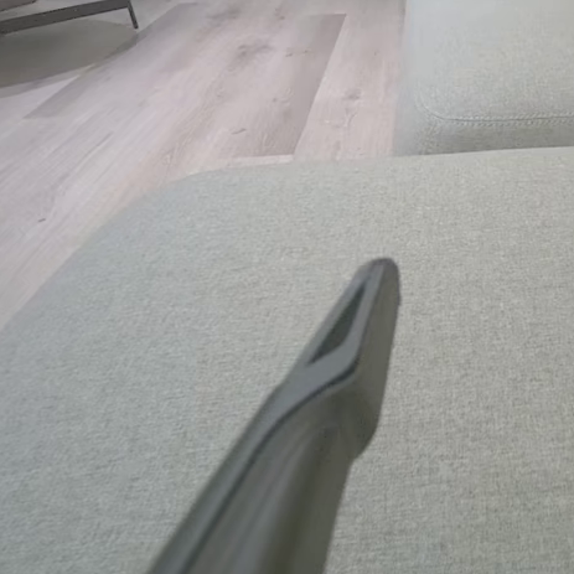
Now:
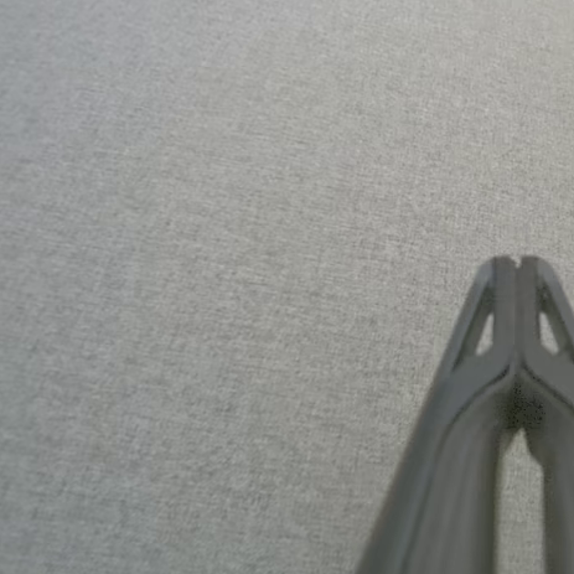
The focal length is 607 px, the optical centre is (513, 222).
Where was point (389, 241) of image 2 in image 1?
[442, 460]
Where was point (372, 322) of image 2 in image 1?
[442, 545]
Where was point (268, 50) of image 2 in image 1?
[308, 311]
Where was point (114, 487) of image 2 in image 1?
out of view
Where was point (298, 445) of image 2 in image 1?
out of view
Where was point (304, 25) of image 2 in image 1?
[333, 278]
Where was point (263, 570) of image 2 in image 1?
out of view
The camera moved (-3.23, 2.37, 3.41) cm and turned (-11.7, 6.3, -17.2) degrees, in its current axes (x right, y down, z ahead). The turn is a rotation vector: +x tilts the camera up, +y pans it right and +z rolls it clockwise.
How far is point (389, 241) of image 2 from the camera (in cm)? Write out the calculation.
In image 1: (442, 460)
Lens distortion: small
Corrected for the turn = (442, 460) rotated by (11.7, -6.3, 17.2) degrees = (332, 292)
Parallax in x = 332 - 389 = -57 px
Pixels from centre = 332 - 513 = -181 px
Depth = (focal length × move right - pixels from centre × move ahead) / parallax = (607 × (-3.23) - (-181) × 3.41) / (-57) = (-1960.61 - (-617.21)) / (-57) = -1343.4 / (-57) = 23.6 cm
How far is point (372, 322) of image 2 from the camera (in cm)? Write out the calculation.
In image 1: (442, 545)
Lens distortion: small
Corrected for the turn = (442, 545) rotated by (11.7, -6.3, 17.2) degrees = (312, 365)
Parallax in x = 312 - 372 = -60 px
Pixels from centre = 312 - 513 = -201 px
Depth = (focal length × move right - pixels from centre × move ahead) / parallax = (607 × (-3.23) - (-201) × 3.41) / (-60) = (-1960.61 - (-685.41)) / (-60) = -1275.2 / (-60) = 21.3 cm
